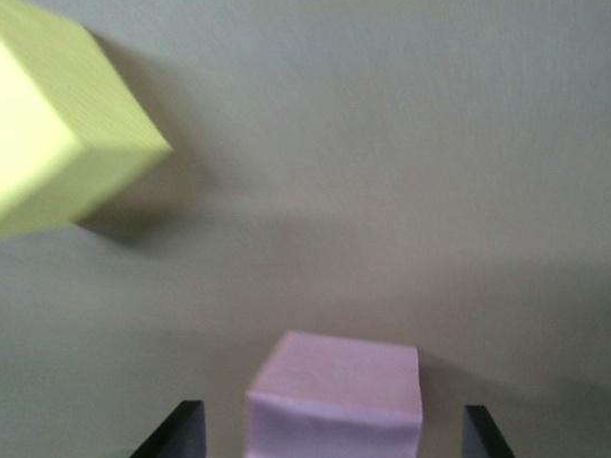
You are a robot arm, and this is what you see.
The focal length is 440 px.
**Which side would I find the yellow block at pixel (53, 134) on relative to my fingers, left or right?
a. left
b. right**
a. left

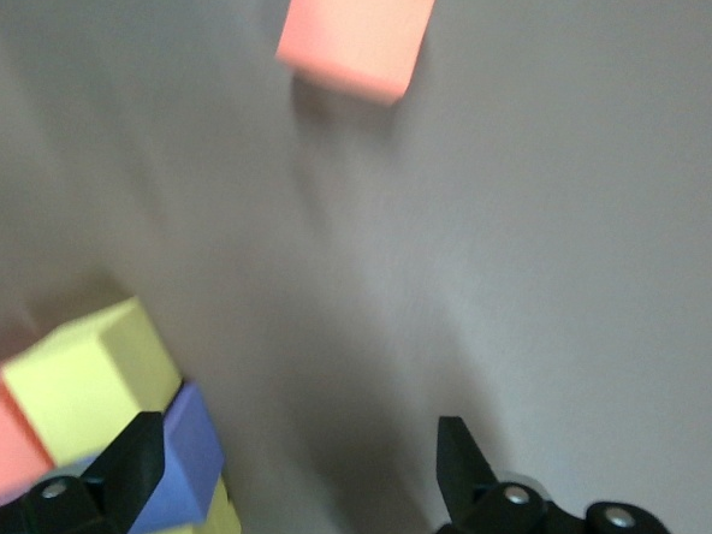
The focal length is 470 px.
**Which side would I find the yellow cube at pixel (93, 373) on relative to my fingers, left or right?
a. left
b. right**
a. left

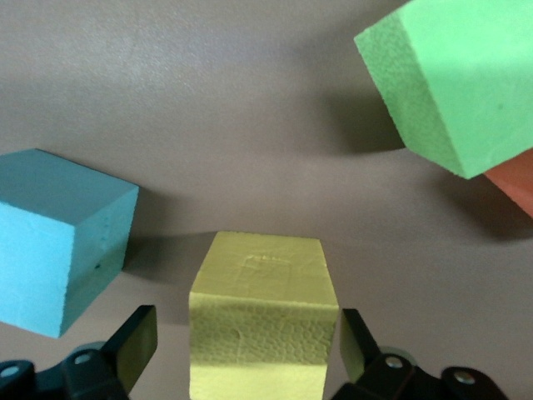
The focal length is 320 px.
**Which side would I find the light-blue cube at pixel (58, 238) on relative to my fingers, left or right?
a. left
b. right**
a. left

